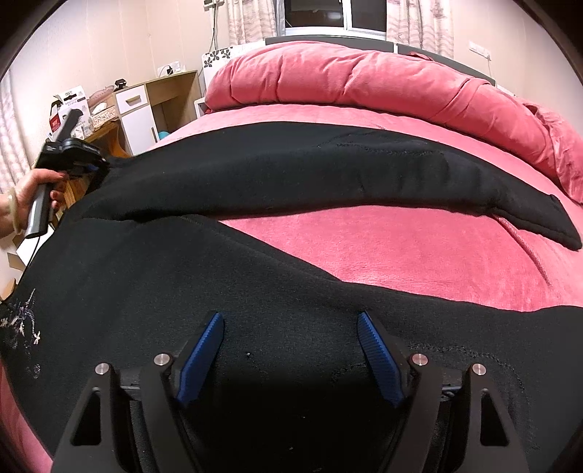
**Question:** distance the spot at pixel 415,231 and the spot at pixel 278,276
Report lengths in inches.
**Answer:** The distance is about 4.1 in.

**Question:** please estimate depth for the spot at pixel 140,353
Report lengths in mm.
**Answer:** Depth: 90 mm.

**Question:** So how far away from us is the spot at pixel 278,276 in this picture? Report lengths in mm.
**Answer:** About 120 mm.

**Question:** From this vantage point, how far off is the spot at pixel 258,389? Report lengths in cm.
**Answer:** It's roughly 8.4 cm from the lens.

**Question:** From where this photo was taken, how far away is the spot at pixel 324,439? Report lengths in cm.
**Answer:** Depth: 6.7 cm.

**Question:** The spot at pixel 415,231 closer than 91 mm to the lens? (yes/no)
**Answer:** no

